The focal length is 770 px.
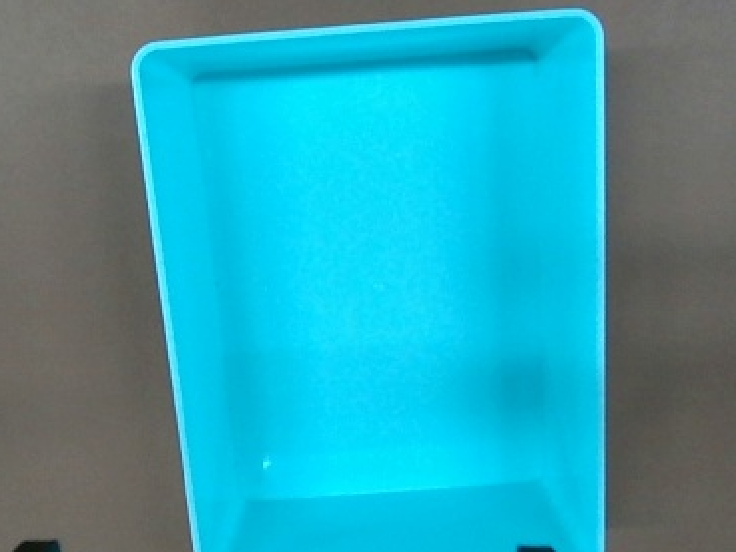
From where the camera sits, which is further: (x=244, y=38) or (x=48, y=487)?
(x=48, y=487)

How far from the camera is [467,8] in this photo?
1.395ft

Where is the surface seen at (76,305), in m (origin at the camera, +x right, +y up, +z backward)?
(-0.173, -0.018, -0.452)

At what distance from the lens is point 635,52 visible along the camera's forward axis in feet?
1.415

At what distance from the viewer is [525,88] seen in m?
0.432

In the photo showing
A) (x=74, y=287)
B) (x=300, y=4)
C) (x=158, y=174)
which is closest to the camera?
(x=158, y=174)

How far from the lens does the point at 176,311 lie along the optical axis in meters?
0.377

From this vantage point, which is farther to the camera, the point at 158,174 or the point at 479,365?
the point at 479,365

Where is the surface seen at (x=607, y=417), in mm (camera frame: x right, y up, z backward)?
(146, -87, -475)

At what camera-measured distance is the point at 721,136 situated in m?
0.441

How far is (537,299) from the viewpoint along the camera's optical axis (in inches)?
17.91

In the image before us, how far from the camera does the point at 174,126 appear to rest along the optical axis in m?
0.395

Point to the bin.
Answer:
[360, 24]

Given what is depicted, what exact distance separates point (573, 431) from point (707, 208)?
15.2 centimetres

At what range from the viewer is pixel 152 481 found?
0.476 meters

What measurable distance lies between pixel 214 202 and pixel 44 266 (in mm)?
108

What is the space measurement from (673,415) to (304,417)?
225mm

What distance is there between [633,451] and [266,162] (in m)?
0.284
